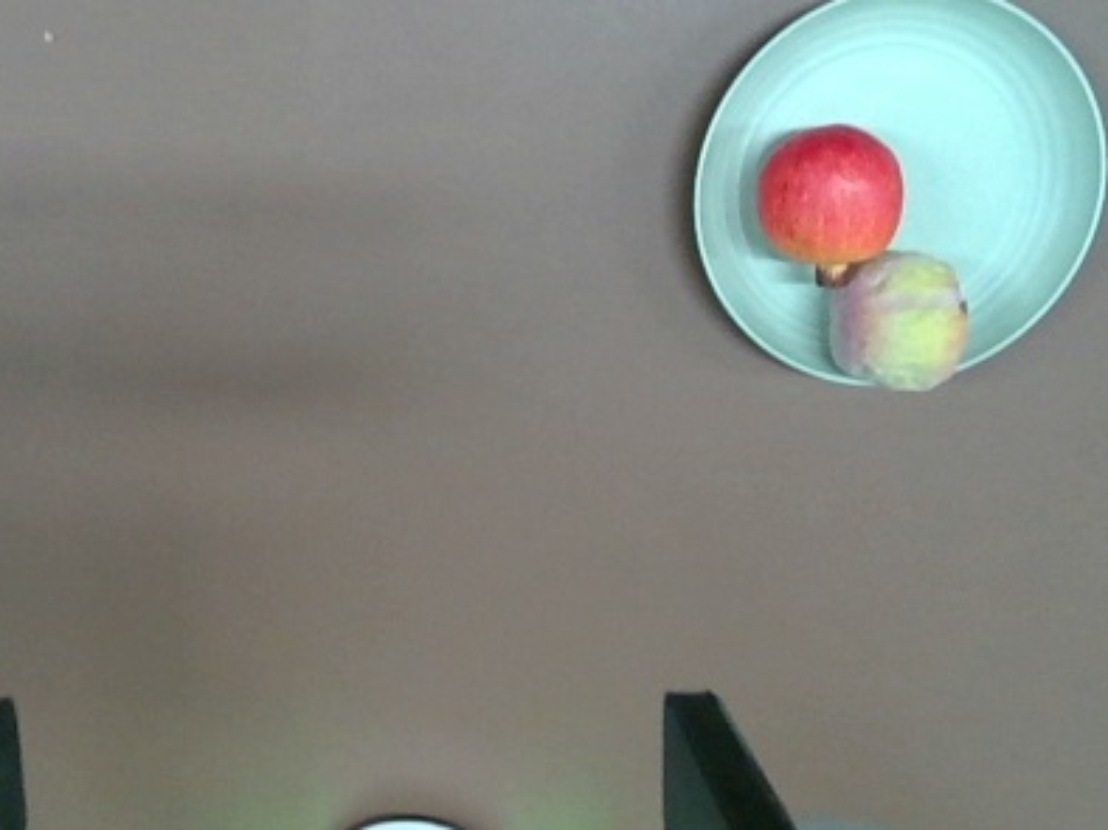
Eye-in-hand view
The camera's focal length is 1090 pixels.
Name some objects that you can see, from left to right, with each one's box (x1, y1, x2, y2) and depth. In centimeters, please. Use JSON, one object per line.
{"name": "red apple", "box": [759, 124, 903, 284], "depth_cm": 56.6}
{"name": "green and purple fruit", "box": [830, 250, 970, 391], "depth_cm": 57.3}

